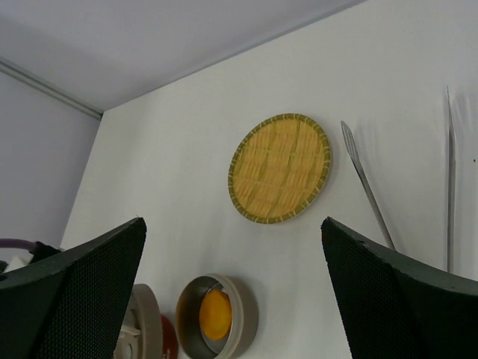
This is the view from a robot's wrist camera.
The real-world width of the woven plate is close to 17.5 cm.
The depth at the metal bowl is 42.1 cm.
